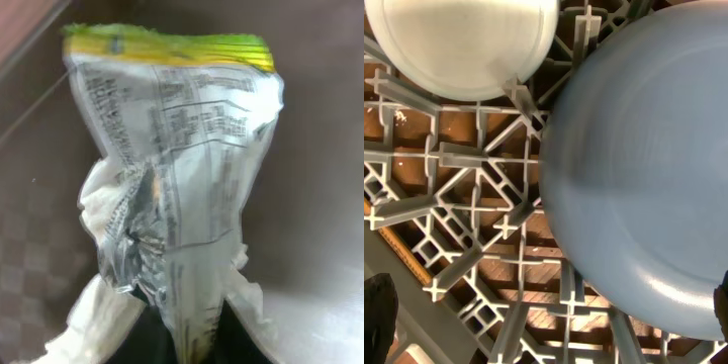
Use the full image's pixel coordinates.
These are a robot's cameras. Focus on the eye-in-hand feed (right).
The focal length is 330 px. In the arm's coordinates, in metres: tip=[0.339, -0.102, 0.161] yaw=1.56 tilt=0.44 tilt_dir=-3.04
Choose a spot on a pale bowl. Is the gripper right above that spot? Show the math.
Pale bowl: pixel (462, 45)
Going straight down, the gripper lands at: (560, 245)
Offset right in the image ≈ -0.053 m
Offset up in the image ≈ 0.107 m
Image right, in the arm's axes = (cos(yaw), sin(yaw)) = (cos(1.56), sin(1.56)) = (0.011, 1.000)
Image up, in the arm's axes = (-sin(yaw), cos(yaw)) = (-1.000, 0.011)
Move = offset right × image right + offset up × image up = -0.053 × (0.011, 1.000) + 0.107 × (-1.000, 0.011) = (-0.108, -0.052) m
New position = tip + move = (0.339, -0.102) + (-0.108, -0.052) = (0.231, -0.154) m
Length of the move = √((-0.108)² + (-0.052)²) = 0.120 m
Lined up (within 0.02 m)? 0.120 ≥ 0.02, so no
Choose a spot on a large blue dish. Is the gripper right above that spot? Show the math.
Large blue dish: pixel (716, 161)
Going straight down, the gripper lands at: (560, 245)
Offset right in the image ≈ 0.076 m
Offset up in the image ≈ 0.046 m
Image right, in the arm's axes = (cos(yaw), sin(yaw)) = (cos(1.56), sin(1.56)) = (0.011, 1.000)
Image up, in the arm's axes = (-sin(yaw), cos(yaw)) = (-1.000, 0.011)
Move = offset right × image right + offset up × image up = 0.076 × (0.011, 1.000) + 0.046 × (-1.000, 0.011) = (-0.045, 0.077) m
New position = tip + move = (0.339, -0.102) + (-0.045, 0.077) = (0.294, -0.025) m
Length of the move = √((-0.045)² + 0.077²) = 0.089 m
Lined up (within 0.02 m)? 0.089 ≥ 0.02, so no
